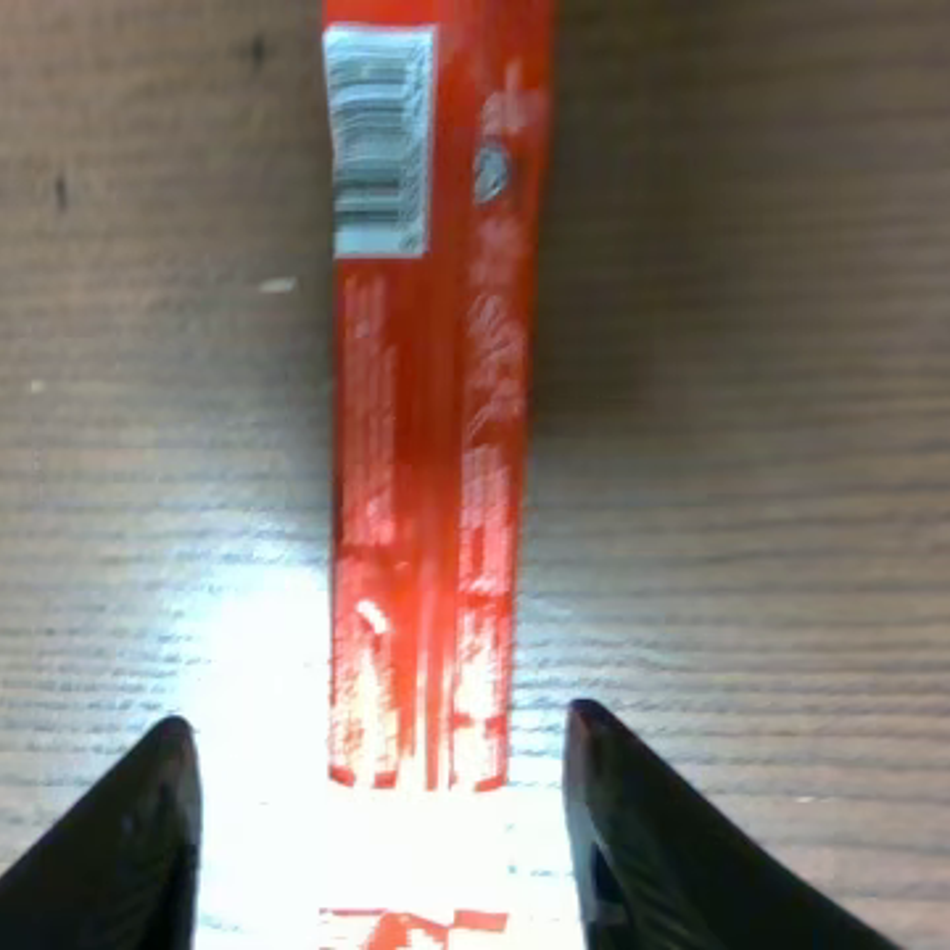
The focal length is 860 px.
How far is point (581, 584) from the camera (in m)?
0.139
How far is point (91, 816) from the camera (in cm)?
6.9
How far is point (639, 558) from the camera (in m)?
0.137
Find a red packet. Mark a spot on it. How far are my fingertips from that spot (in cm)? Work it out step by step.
Where the fingertips would meet: pixel (359, 786), depth ≈ 9.5 cm
Red packet: pixel (436, 64), depth ≈ 12.2 cm
Forward = object depth - fingertip depth = 12.2 - 9.5 = 2.7 cm
Right of the fingertips ≈ 1.1 cm
Down from the fingertips ≈ -9.3 cm
Straight-line distance = sqrt(forward^2 + right^2 + down^2) = sqrt(2.7^2 + 1.1^2 + (-9.3)^2) = 9.7 cm
